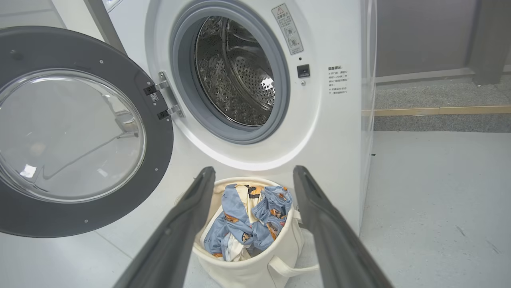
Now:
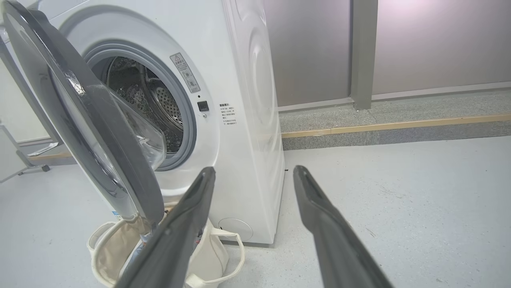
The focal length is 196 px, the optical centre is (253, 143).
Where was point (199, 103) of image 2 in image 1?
[298, 67]
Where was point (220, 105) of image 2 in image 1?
[329, 69]
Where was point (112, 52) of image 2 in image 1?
[207, 11]
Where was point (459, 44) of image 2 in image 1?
out of view
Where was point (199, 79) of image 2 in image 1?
[305, 36]
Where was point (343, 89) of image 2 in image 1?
[461, 57]
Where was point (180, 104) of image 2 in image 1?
[275, 68]
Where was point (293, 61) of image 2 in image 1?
[393, 20]
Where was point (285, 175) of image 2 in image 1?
[371, 160]
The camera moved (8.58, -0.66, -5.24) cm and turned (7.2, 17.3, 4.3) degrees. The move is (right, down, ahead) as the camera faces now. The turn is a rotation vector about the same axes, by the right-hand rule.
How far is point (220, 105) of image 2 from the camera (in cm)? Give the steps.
Same point in image 1: (329, 69)
Lens distortion: small
Without the rotation = (329, 69) rotated by (-7.2, -17.3, -4.3) degrees = (261, 97)
Disparity in x = 261 - 220 = 41 px
Pixels from centre = 261 - 253 = 8 px
Depth = (focal length * move right - pixels from centre * move ahead) / disparity = (196 * 8.58 - 8 * (-5.24)) / 41 = (1681.68 - (-41.92)) / 41 = 1723.6 / 41 = 42.0 cm
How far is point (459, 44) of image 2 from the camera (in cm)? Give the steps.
Same point in image 1: out of view, so can't triangulate
Depth ~ 103.2 cm
